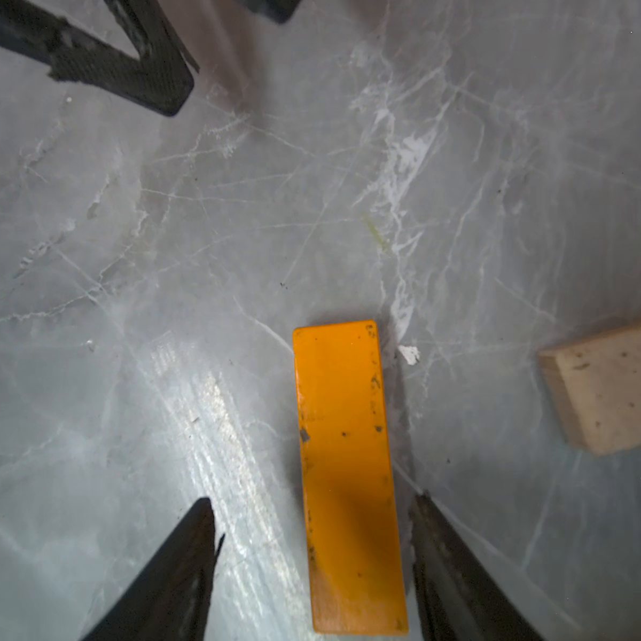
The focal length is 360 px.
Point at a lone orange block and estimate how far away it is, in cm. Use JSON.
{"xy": [342, 444], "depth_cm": 11.3}
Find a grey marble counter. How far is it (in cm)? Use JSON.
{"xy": [90, 250], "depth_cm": 15.5}
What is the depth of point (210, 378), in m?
0.140
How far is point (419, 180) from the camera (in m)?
0.135
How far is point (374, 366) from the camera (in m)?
0.115
